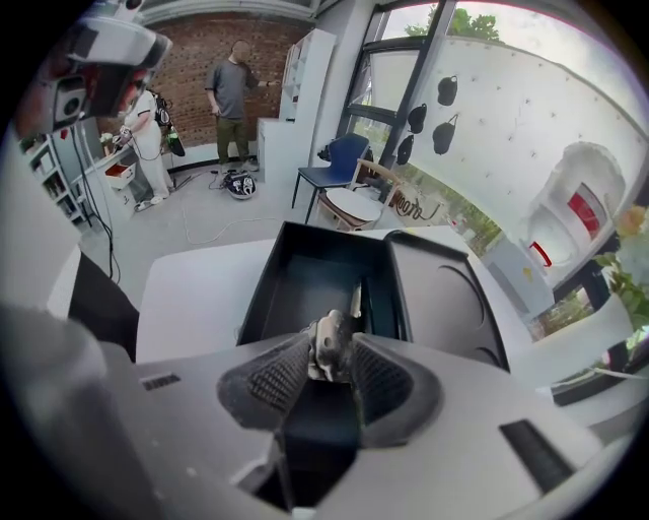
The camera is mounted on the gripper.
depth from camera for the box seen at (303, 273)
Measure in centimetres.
19.1 cm.
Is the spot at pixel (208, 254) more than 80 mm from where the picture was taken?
Yes.
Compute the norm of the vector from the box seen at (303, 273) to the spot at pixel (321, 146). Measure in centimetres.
218.4 cm.
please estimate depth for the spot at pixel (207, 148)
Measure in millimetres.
1736 mm.
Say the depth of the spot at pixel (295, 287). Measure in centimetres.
17.8 cm.
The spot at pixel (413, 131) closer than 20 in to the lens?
No.
